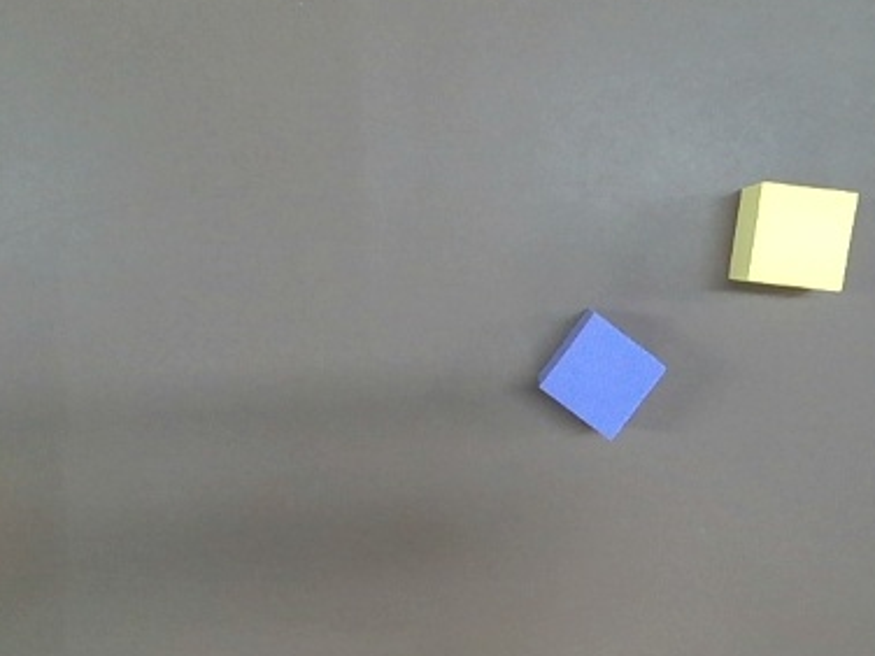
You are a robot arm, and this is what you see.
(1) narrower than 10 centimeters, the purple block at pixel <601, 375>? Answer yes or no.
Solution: yes
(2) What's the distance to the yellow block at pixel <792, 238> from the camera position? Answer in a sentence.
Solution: That's 56.1 centimeters.
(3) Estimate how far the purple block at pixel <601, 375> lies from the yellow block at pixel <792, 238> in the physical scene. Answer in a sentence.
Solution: It's about 14.6 centimeters.
